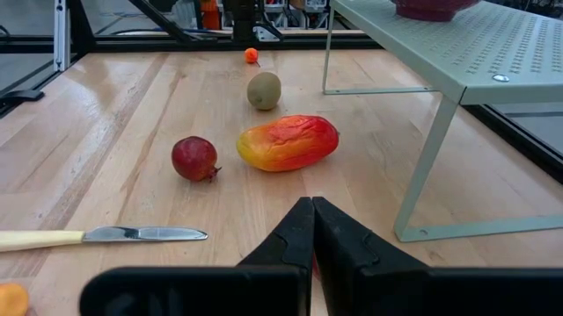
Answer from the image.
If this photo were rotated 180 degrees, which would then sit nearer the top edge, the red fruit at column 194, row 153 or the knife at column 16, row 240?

the knife

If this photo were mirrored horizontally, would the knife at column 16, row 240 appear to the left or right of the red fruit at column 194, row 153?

right

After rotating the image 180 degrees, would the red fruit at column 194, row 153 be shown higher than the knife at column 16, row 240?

no

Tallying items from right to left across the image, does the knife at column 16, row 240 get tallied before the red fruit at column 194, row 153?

no

